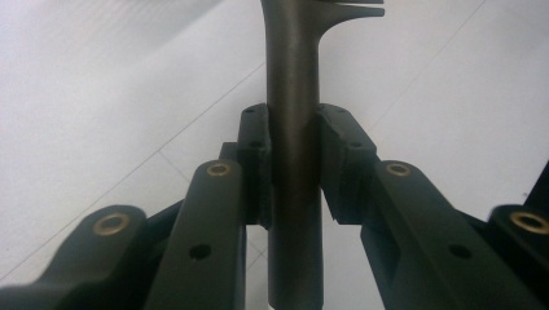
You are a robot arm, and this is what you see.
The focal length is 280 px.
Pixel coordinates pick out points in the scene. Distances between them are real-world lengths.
1. Distance from the spot at pixel x=154, y=58 to the spot at pixel x=197, y=147?
8 cm
2. Work out how much farther the spot at pixel x=197, y=147 lies from the camera than the spot at pixel x=399, y=193 does.
12 cm
3. Tell me the distance from the viewpoint to the spot at pixel x=228, y=103.
20 cm
4. Has the spot at pixel x=183, y=74 got more than 13 cm of space between it and the camera? Answer yes or no.
yes
5. is the spot at pixel x=154, y=58 further away than 30 cm from cam
Answer yes or no.
no
